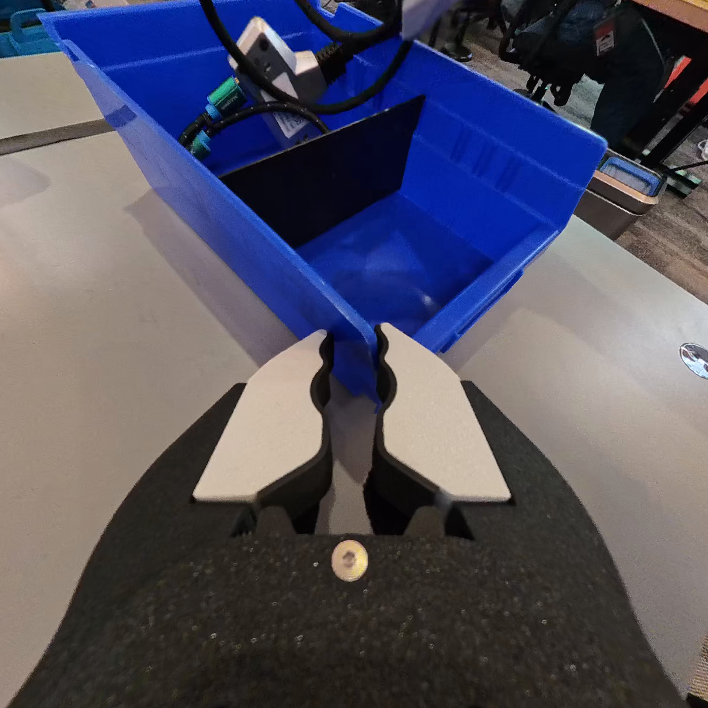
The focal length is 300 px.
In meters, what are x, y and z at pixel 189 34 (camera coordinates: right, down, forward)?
(-0.121, -0.234, 0.218)

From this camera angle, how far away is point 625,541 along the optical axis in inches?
6.94

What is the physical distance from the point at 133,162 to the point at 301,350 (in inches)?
12.04

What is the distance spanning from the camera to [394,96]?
0.838ft

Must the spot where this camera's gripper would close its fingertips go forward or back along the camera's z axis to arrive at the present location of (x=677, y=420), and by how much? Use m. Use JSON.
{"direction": "forward", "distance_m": 0.077}

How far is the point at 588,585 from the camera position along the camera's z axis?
0.162 feet

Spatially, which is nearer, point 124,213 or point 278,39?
point 278,39

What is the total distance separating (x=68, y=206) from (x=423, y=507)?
0.341 meters

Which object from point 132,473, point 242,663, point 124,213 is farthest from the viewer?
point 124,213

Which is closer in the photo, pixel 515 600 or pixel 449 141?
pixel 515 600

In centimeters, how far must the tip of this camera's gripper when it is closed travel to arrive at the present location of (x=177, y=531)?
10.2

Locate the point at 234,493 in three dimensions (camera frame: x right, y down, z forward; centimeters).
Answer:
(-2.5, 2.9, 6.3)

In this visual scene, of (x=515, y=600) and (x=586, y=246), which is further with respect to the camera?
(x=586, y=246)

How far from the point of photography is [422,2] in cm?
17.8

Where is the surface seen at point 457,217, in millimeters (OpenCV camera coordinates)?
(95, -125, 272)

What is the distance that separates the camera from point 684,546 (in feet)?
0.587

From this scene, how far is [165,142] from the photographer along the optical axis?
146mm

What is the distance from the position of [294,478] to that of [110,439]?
0.161m

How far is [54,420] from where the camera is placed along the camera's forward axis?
0.168 m

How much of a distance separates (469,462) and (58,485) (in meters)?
0.204

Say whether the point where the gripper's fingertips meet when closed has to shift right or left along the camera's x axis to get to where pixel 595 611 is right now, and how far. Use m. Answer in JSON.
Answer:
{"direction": "right", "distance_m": 0.039}

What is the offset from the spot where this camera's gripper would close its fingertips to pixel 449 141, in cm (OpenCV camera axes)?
(8.0, -16.4, 10.0)

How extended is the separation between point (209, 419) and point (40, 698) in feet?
0.163

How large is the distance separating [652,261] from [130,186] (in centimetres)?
202.2

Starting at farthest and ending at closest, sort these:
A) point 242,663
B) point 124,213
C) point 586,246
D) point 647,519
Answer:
point 586,246 → point 124,213 → point 647,519 → point 242,663

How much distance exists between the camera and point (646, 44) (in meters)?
1.073

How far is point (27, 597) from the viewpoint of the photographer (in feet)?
0.436
